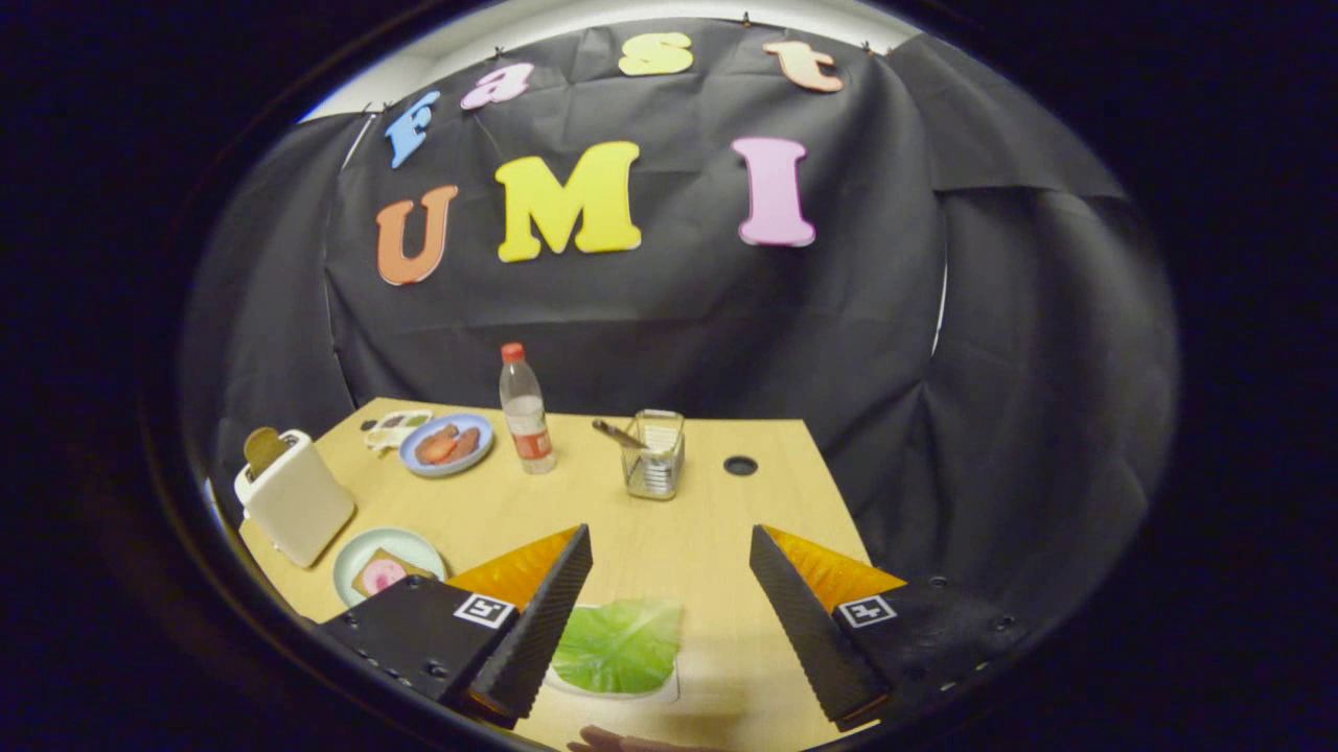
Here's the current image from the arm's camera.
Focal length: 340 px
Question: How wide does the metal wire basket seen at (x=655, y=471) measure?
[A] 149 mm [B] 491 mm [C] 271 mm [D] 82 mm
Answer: [D] 82 mm

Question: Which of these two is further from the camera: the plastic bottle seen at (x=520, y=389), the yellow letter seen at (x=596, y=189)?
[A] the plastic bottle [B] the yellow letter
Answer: [B] the yellow letter

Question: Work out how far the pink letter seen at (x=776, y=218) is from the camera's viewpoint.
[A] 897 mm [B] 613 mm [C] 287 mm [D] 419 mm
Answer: [B] 613 mm

